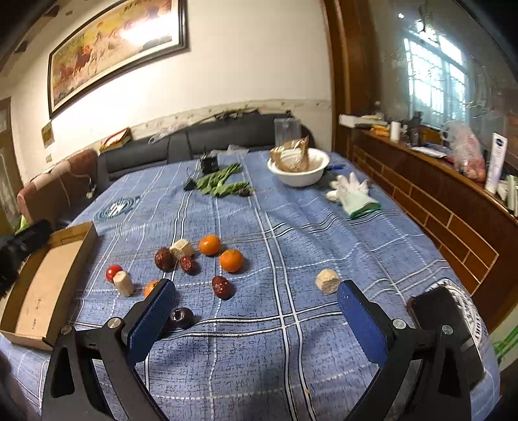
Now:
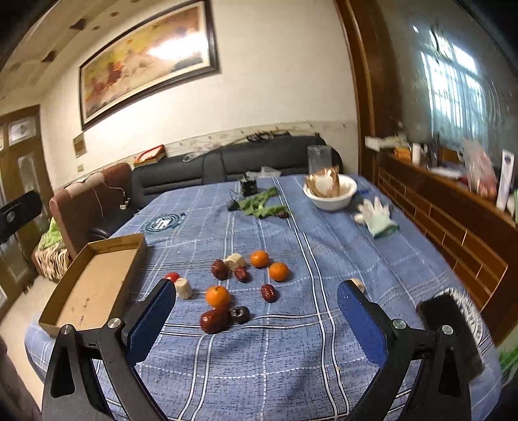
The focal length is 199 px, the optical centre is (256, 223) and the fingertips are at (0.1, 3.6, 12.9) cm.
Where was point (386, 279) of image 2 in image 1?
[367, 269]
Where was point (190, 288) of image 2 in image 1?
[131, 282]
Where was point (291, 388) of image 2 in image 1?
[244, 419]
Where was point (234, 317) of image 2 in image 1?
[174, 321]
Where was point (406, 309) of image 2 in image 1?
[394, 305]
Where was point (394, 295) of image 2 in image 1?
[379, 289]
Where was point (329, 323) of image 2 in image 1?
[295, 330]
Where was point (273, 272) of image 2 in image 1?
[223, 261]
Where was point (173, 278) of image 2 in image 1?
[113, 271]
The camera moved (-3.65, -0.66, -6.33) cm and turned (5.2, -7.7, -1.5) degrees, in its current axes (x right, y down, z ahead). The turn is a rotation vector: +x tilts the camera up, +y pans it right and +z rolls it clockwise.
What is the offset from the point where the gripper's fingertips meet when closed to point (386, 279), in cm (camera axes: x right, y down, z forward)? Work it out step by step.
Same point in image 1: (367, 269)
Lens distortion: too large to triangulate
Estimated depth ≈ 25.0 cm
Right of the camera ≈ 20.0 cm
Down from the camera ≈ 8.7 cm
Offset = (right, down, depth) - fingertips = (20.0, 8.7, 25.0) - (0.1, 3.6, 12.9) = (19.9, 5.1, 12.1) cm
Would the fingertips close on that exact spot? no
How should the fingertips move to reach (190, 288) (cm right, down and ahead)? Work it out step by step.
Same point in image 1: (131, 282)
Lens distortion: too large to triangulate
Estimated depth ≈ 30.5 cm
Right of the camera ≈ -10.8 cm
Down from the camera ≈ 10.7 cm
Offset = (right, down, depth) - fingertips = (-10.8, 10.7, 30.5) - (0.1, 3.6, 12.9) = (-10.9, 7.1, 17.6) cm
Would the fingertips close on that exact spot? no
